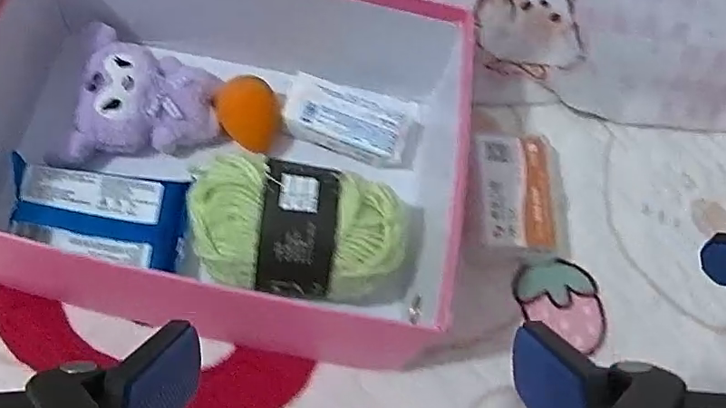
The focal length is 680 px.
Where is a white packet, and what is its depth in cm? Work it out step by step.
Position in the image: (352, 118)
Endpoints: (341, 154), (359, 90)
Size in the image = sqrt((359 - 341)^2 + (154 - 90)^2) = 66 px
Real size ≈ 4.6 cm
Depth = focal length * real size / size in the image = 680 * 4.6 / 66 = 47.4 cm
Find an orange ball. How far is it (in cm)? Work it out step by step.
Position in the image: (248, 105)
Endpoints: (222, 83), (275, 140)
Size in the image = sqrt((275 - 222)^2 + (140 - 83)^2) = 78 px
Real size ≈ 5.1 cm
Depth = focal length * real size / size in the image = 680 * 5.1 / 78 = 44.5 cm
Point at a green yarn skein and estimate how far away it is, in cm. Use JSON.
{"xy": [295, 228], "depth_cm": 36.1}
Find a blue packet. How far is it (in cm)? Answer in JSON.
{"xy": [93, 209], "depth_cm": 39.5}
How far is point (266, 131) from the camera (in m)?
0.44
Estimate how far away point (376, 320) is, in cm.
30.5
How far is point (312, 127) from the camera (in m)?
0.45
